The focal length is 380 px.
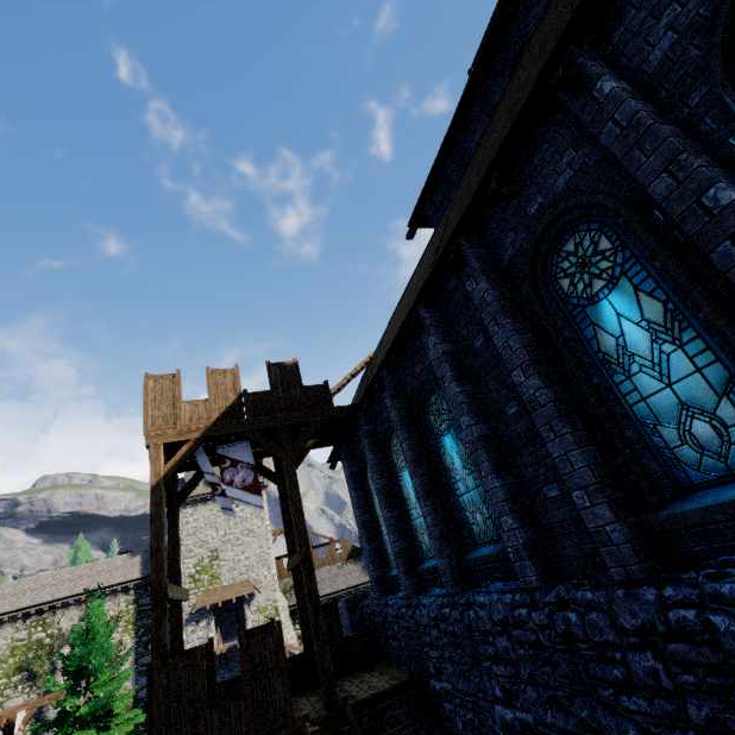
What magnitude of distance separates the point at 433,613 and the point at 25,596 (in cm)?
4581

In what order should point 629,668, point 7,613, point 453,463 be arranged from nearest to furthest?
point 629,668 → point 453,463 → point 7,613

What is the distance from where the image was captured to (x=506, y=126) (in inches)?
246

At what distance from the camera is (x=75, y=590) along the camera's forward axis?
37119 mm

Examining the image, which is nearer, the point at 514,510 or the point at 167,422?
the point at 514,510

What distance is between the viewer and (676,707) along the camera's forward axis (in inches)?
160

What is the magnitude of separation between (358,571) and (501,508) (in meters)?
40.9

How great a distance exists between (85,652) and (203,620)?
18.1 m

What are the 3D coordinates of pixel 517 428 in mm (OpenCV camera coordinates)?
(2697, 1100, 6832)

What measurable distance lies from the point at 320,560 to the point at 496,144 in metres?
45.6

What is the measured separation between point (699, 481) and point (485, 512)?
14.2ft

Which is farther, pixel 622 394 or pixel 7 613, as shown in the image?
pixel 7 613

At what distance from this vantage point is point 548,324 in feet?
19.1

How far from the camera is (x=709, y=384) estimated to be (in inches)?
163

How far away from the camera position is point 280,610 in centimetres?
3854

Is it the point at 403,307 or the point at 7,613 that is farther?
the point at 7,613

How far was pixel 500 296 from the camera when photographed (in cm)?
656

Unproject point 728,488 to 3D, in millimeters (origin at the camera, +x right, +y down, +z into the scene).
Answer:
(3800, 1272, 4013)

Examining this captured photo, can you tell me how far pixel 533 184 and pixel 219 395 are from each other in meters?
11.0

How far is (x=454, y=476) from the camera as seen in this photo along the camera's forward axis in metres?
9.06

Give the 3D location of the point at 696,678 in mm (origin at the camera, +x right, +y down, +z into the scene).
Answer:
(3374, 3193, 3917)

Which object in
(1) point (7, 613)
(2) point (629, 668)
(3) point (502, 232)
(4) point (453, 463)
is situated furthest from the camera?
(1) point (7, 613)

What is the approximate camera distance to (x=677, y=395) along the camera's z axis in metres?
4.44
